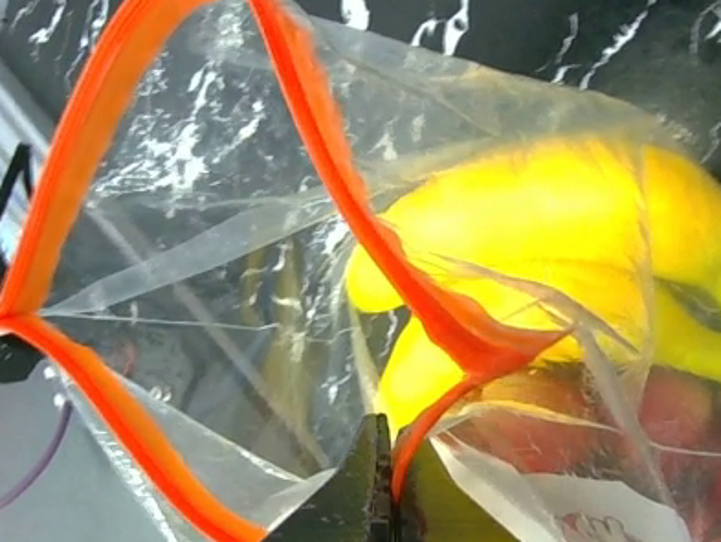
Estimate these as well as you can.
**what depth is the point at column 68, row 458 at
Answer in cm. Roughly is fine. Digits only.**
57

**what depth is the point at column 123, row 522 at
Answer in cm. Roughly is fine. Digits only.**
53

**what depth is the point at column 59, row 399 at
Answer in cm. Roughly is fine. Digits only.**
57

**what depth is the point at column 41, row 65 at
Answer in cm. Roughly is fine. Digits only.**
57

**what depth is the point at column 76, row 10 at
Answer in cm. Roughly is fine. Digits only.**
54

